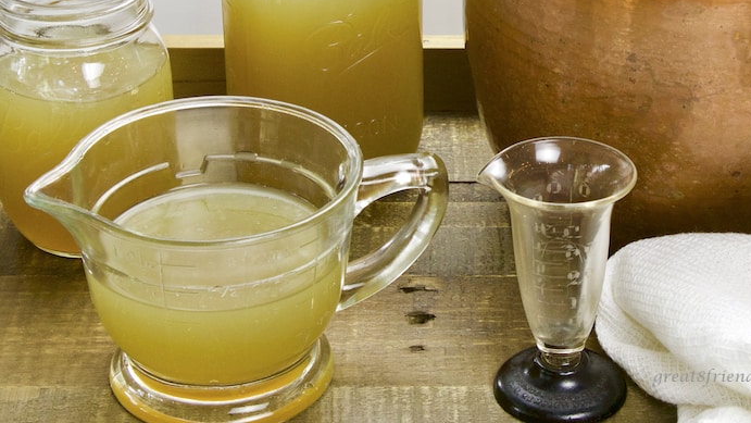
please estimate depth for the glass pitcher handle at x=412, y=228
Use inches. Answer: 32.8 inches
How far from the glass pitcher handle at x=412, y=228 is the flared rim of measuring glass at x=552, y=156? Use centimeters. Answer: 6.7 centimeters
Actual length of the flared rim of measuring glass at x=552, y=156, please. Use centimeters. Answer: 6.2 centimeters
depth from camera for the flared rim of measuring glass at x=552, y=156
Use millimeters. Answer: 819 millimeters
